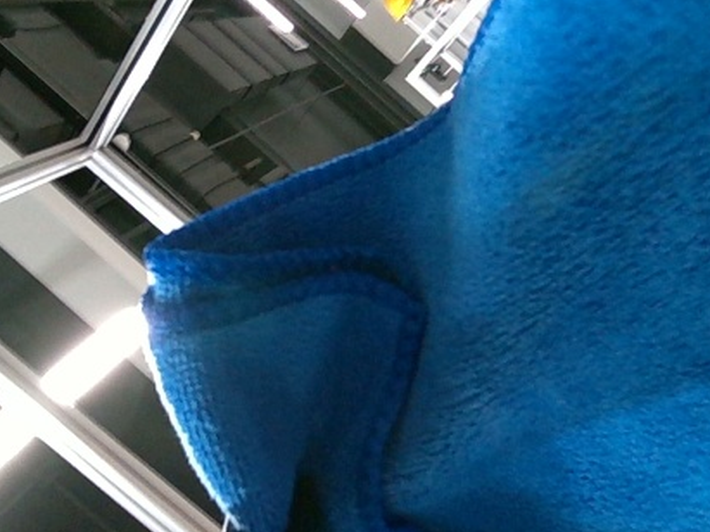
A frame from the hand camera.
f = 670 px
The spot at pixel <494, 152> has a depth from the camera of twelve centimetres.
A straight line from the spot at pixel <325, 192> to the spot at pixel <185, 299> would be three centimetres long.
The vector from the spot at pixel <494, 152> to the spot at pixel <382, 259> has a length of three centimetres.
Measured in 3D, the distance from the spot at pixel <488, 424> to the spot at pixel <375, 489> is three centimetres.
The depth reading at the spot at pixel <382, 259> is fourteen centimetres.
